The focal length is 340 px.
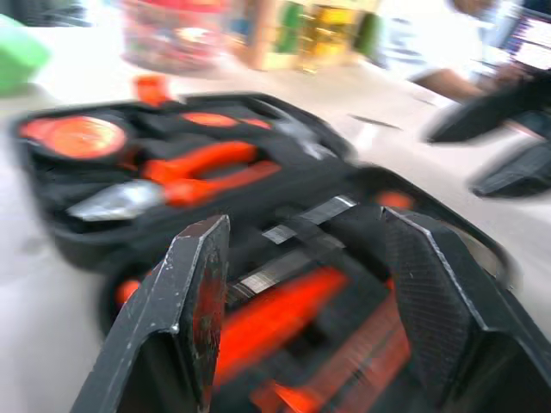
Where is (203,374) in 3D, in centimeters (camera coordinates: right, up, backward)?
(-1.5, -3.4, -6.9)

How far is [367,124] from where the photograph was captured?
44.5 cm

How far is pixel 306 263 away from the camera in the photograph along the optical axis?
7.60 inches

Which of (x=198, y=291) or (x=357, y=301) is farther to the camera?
(x=357, y=301)

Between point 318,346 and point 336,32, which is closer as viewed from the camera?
point 318,346

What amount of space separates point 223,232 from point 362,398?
0.337 ft

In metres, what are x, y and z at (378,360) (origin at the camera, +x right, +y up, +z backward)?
(0.048, -0.072, -0.158)

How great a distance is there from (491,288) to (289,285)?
124 mm

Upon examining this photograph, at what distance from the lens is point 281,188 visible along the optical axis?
23.7cm

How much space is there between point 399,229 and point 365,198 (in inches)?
6.89

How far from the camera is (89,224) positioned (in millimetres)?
181

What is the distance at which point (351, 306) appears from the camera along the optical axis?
0.583ft

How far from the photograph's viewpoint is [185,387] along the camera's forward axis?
65mm

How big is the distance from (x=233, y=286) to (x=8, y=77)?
27.3 cm

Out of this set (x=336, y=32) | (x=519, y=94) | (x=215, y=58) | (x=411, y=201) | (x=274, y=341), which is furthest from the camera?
(x=336, y=32)

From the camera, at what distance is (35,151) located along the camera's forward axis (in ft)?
0.65

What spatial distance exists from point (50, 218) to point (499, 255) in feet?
0.91

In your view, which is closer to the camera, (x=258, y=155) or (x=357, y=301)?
(x=357, y=301)

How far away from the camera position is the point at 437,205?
0.841 feet

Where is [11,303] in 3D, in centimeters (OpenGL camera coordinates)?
(-12.5, -4.5, -15.7)

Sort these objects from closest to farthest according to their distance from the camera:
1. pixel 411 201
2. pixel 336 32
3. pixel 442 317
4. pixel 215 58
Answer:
1. pixel 442 317
2. pixel 411 201
3. pixel 215 58
4. pixel 336 32

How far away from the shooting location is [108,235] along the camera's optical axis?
0.565 feet

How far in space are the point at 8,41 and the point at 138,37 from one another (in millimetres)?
140
